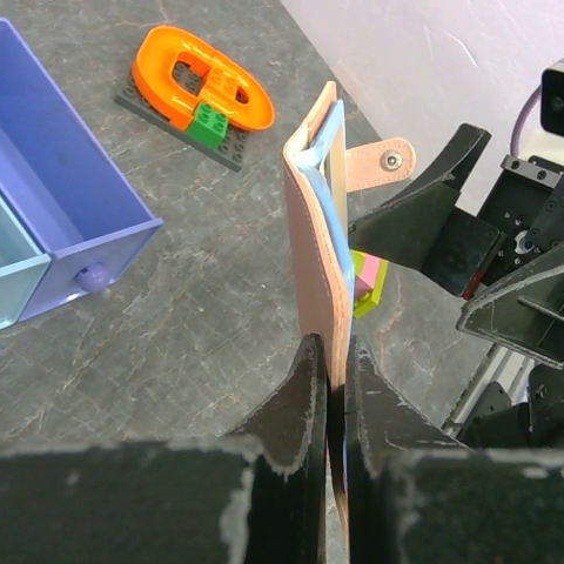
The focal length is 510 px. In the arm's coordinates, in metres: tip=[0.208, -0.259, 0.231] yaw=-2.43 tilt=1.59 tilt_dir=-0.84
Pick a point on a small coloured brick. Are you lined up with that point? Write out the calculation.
Small coloured brick: at (207, 128)
Where the gripper would land if lowered vertically: (93, 521)
Gap right in the picture ≈ -0.012 m (as if seen from straight overhead; perspective puts the point's pixel right of the landing spot)
Gap up in the picture ≈ 0.330 m
Picture right, in the arm's axes = (cos(yaw), sin(yaw)) = (cos(-2.43), sin(-2.43)) = (-0.757, -0.653)
Picture up, in the arm's axes = (-sin(yaw), cos(yaw)) = (0.653, -0.757)
Move = gap right × picture right + gap up × picture up = -0.012 × (-0.757, -0.653) + 0.330 × (0.653, -0.757) = (0.225, -0.242) m
New position = tip + move = (0.208, -0.259) + (0.225, -0.242) = (0.433, -0.501) m
Distance to move = √(0.225² + (-0.242)²) = 0.330 m
Lined up (within 0.02 m)? 0.330 ≥ 0.02, so no
